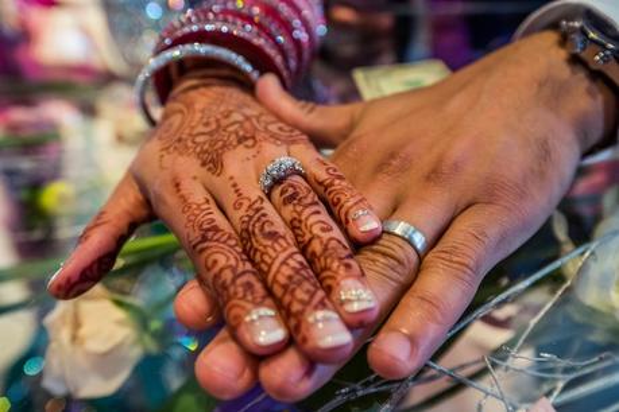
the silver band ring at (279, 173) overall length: 2 centimetres
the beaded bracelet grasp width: 6 centimetres
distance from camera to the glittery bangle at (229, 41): 58 centimetres
